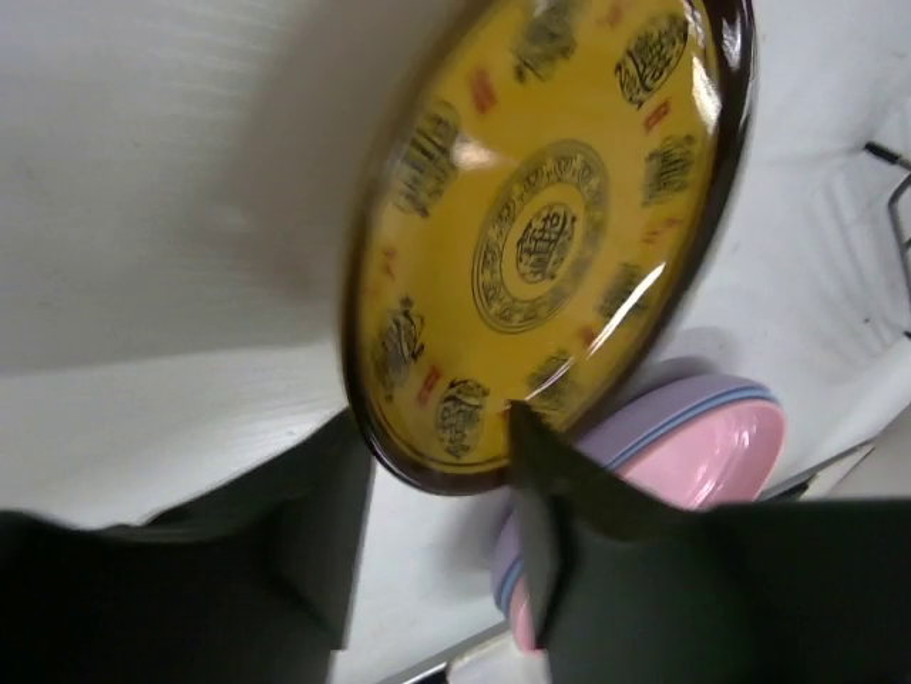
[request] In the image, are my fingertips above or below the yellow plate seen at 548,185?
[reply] Below.
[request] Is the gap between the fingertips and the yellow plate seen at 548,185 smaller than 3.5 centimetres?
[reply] No.
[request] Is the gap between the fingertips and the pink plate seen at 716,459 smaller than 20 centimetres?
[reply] No.
